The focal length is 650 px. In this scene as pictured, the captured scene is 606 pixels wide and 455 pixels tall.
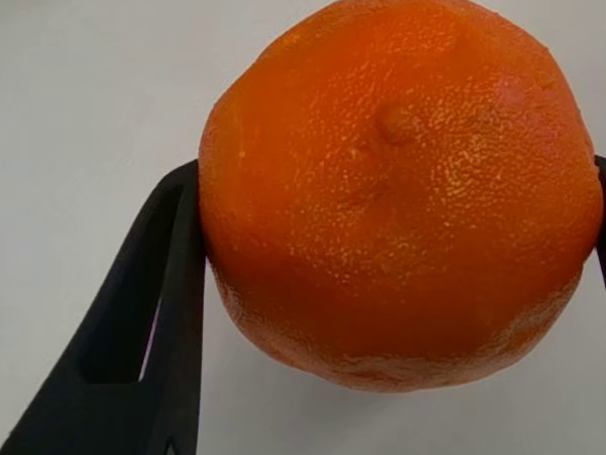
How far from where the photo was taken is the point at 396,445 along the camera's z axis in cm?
19.3

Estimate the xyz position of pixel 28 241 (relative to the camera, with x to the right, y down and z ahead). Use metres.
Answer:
(-0.079, 0.004, 0.196)

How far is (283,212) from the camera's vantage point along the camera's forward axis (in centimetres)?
9.2

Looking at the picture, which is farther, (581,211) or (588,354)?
(588,354)

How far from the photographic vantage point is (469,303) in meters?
0.090

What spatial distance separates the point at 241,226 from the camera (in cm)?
9.7

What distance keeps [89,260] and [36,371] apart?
35 mm

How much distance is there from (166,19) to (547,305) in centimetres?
14.5

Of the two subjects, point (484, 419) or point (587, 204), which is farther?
point (484, 419)

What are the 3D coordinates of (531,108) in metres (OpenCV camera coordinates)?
(0.033, -0.017, 0.092)

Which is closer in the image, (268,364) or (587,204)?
(587,204)

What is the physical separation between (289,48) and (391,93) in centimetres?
2.1

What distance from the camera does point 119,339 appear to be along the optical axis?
3.58 inches

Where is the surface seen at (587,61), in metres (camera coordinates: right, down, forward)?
(0.088, -0.051, 0.191)

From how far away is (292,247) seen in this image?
3.64 inches

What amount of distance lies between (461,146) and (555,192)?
17 mm

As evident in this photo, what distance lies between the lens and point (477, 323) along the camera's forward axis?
0.092 m

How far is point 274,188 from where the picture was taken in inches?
3.66

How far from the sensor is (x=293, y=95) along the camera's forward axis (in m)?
0.095

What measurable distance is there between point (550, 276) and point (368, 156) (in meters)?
0.033
